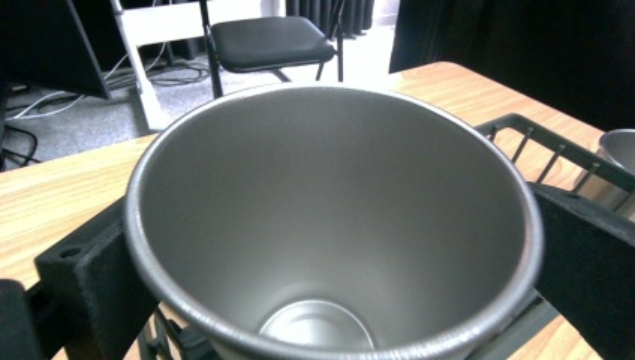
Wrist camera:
Prompt: Quick one: depth of the point at column 87, row 180?
Response: about 297 millimetres

Prompt: i need the depth for the point at column 403, row 51
Response: about 1320 millimetres

Prompt: Find the distance between the point at column 340, row 92 and the camera.
Response: about 103 millimetres

Prompt: I'd like the distance from the camera to the point at column 520, row 219.
Response: about 62 millimetres

